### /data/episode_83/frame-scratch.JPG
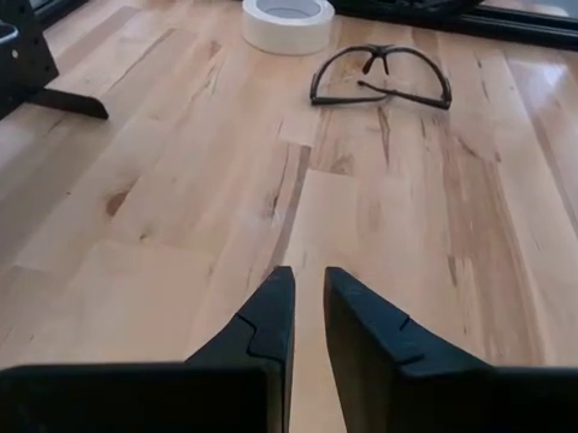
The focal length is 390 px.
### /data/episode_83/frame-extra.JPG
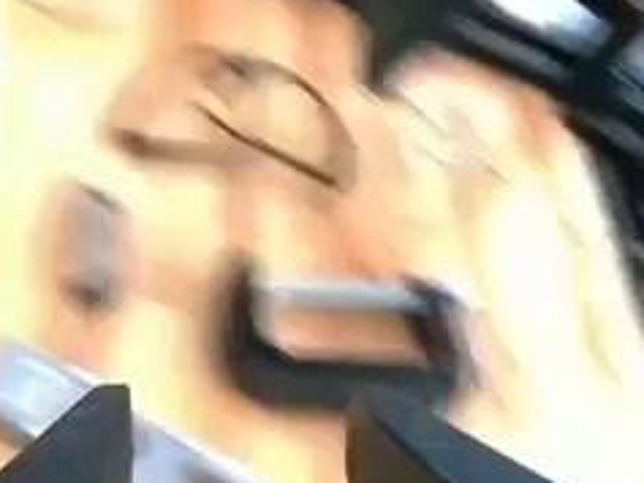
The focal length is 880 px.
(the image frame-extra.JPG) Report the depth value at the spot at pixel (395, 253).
Looks like 21.8 inches.

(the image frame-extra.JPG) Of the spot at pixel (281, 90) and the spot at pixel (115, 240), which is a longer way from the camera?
The spot at pixel (281, 90) sits farther back.

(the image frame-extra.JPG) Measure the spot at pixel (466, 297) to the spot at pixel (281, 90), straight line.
Estimated: 7.2 inches.

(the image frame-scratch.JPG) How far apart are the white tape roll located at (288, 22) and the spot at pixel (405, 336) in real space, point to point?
Around 18.2 inches.

